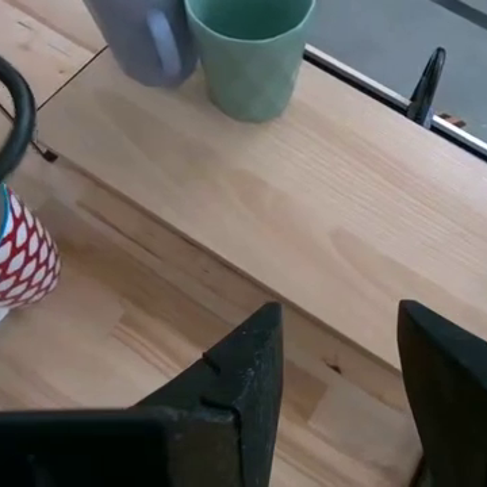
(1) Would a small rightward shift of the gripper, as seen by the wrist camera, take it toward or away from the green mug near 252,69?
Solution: away from
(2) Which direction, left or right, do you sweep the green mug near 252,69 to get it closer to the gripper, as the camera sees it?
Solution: right
